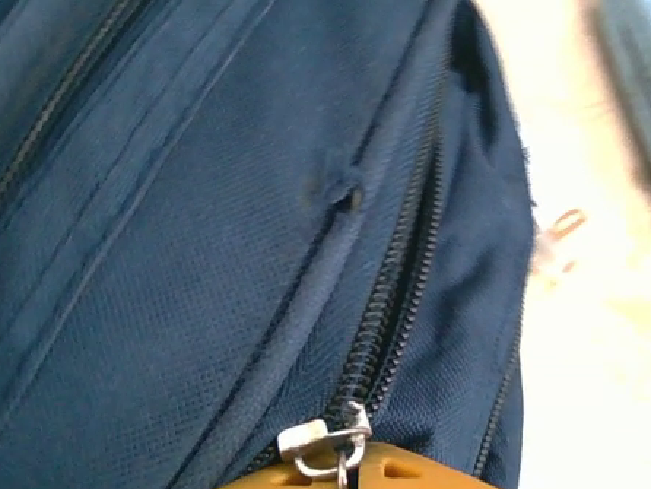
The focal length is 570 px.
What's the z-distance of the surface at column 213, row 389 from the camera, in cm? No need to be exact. 8 cm
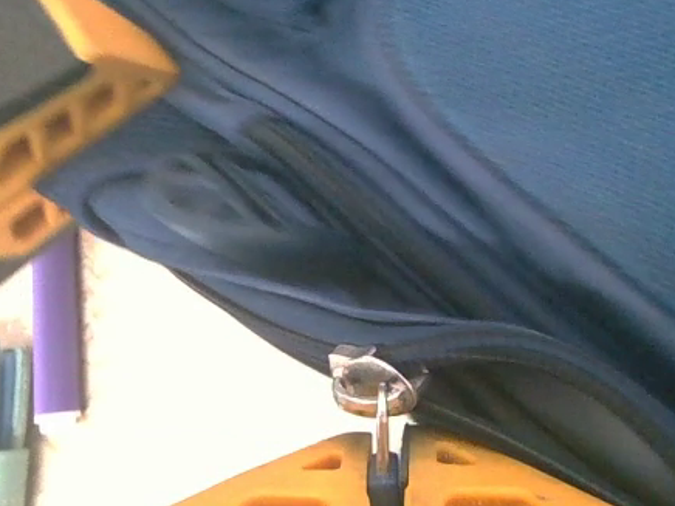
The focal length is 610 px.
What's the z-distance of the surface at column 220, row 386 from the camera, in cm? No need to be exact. 21 cm
